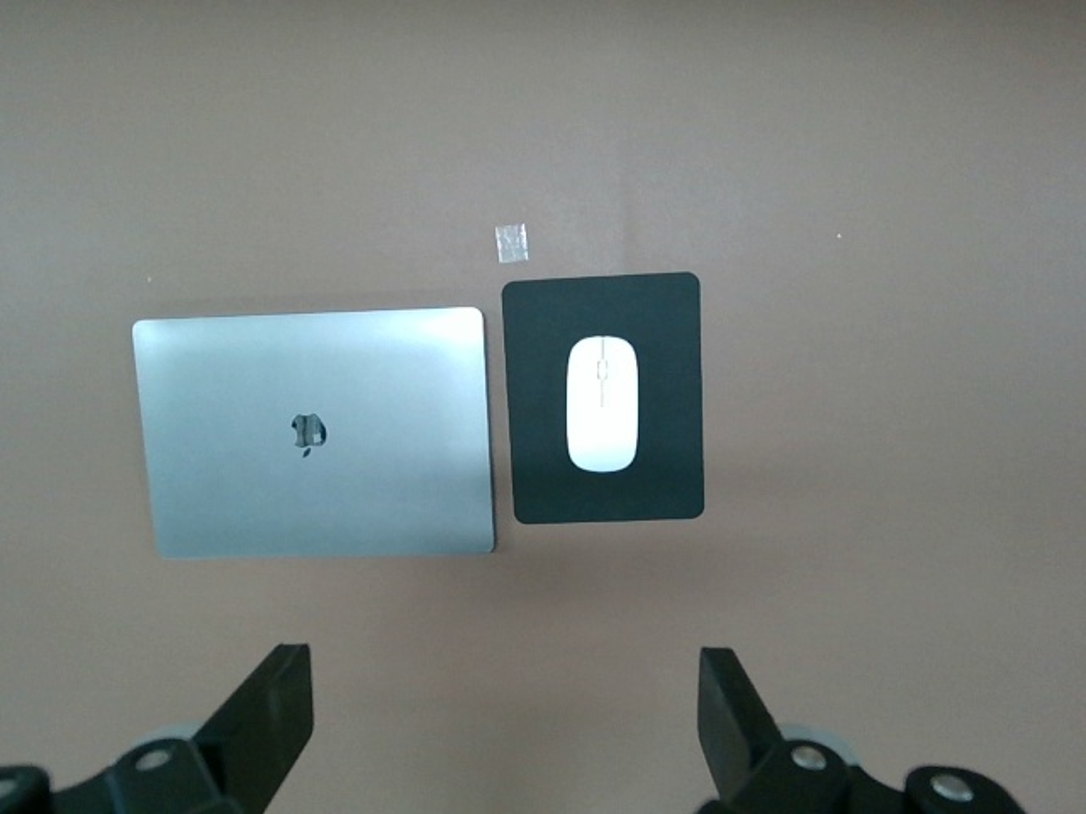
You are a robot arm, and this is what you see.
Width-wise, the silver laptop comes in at 21.0 cm.
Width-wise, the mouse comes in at 5.8 cm.
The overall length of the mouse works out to 11.5 cm.
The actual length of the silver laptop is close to 30.5 cm.
